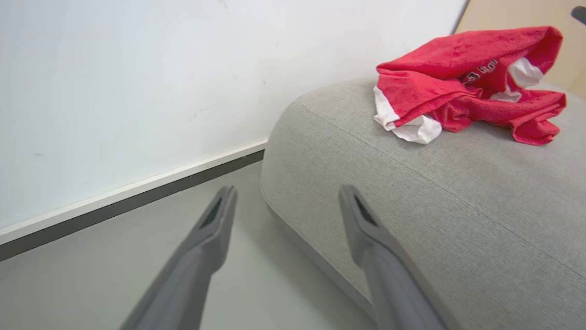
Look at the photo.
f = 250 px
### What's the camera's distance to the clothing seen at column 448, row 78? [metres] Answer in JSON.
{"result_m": 0.377}

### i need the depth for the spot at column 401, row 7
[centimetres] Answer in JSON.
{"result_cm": 91.8}

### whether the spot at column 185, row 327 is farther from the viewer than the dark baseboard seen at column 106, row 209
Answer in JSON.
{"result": false}

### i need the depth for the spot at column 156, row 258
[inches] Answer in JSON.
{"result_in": 19.5}

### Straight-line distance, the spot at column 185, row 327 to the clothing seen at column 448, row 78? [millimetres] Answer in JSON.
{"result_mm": 441}

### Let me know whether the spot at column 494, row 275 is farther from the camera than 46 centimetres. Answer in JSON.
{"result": false}

